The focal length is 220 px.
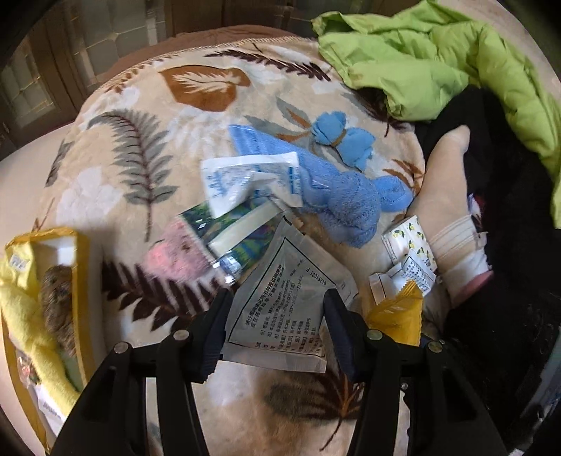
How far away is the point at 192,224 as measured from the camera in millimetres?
156

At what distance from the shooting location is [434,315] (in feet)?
0.675

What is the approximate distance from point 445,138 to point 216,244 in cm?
31.5

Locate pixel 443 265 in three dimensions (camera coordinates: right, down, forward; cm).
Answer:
(21.0, 3.6, 21.5)

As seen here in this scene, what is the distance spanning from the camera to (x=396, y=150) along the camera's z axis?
0.848 ft

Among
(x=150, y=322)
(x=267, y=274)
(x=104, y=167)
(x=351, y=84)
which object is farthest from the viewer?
(x=351, y=84)

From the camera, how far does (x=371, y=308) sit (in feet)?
0.626

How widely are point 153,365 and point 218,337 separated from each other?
0.032 m

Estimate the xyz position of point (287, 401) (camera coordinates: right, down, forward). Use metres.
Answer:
(0.008, 0.142, 0.147)

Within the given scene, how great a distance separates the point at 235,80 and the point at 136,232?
22.7 centimetres

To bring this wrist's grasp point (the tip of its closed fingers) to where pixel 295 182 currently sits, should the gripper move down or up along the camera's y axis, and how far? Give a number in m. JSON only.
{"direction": "up", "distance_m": 0.078}

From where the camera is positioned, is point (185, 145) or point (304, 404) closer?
point (304, 404)

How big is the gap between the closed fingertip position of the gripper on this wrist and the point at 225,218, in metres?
0.073

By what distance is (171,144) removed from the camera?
0.647ft

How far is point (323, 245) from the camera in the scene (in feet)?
0.652

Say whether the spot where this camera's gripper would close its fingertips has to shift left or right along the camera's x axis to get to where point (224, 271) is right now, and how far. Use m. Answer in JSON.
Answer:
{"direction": "left", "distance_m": 0.040}

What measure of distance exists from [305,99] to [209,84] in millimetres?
136

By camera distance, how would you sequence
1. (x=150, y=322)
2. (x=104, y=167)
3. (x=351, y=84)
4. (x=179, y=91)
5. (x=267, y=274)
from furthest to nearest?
(x=351, y=84) → (x=179, y=91) → (x=104, y=167) → (x=150, y=322) → (x=267, y=274)

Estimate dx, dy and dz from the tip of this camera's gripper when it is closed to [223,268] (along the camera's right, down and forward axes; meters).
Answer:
(-0.041, -0.012, 0.026)

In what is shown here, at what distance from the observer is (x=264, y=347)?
0.106m

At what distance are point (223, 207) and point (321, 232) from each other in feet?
0.316

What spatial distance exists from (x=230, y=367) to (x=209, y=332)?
3.80 inches

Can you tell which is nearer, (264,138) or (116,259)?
(116,259)

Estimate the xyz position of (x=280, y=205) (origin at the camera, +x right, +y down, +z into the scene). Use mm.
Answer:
(2, -29, 194)

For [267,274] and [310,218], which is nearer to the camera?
[267,274]

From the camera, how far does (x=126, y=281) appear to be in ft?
0.503

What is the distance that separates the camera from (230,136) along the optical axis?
0.211 meters
